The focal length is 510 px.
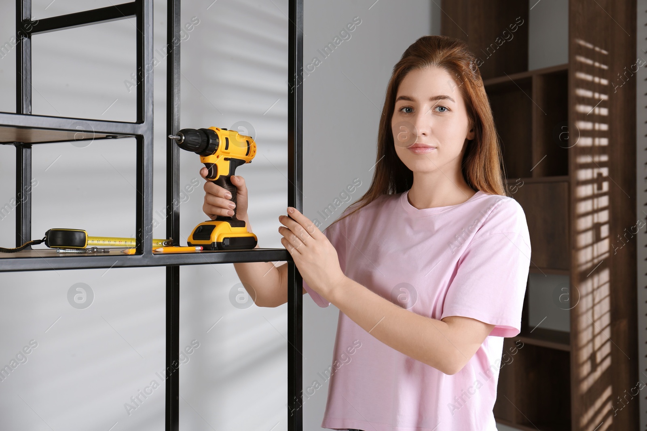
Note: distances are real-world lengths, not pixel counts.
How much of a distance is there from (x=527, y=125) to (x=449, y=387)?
1771 mm

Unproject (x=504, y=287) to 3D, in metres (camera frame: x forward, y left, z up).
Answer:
(1.10, -0.39, -0.16)

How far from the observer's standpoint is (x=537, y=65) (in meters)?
2.55

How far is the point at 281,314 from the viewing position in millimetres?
2033

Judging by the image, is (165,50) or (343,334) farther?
(165,50)

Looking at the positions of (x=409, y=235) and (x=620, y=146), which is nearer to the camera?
(x=409, y=235)

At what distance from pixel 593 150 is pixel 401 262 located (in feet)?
4.05

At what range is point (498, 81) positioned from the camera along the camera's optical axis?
237cm

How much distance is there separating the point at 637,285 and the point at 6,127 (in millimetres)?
2263

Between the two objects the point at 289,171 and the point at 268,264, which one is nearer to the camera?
the point at 289,171

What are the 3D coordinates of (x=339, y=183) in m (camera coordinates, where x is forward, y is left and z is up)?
(2.29, -0.07, 0.14)

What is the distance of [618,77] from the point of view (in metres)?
2.05

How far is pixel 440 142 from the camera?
1.19 metres

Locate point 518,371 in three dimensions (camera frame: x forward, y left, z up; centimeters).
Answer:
(229, -88, -70)

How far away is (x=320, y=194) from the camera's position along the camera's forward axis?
2.20 metres

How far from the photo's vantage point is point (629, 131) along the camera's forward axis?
6.86 feet

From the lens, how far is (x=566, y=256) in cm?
208

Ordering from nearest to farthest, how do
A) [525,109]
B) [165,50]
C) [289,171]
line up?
[289,171] < [165,50] < [525,109]

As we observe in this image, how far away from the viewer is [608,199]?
2029mm

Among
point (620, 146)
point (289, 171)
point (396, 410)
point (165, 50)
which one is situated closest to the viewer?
point (289, 171)

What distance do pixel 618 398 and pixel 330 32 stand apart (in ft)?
6.33

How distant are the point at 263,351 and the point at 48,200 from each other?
945mm

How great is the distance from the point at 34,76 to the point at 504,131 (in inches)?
82.6
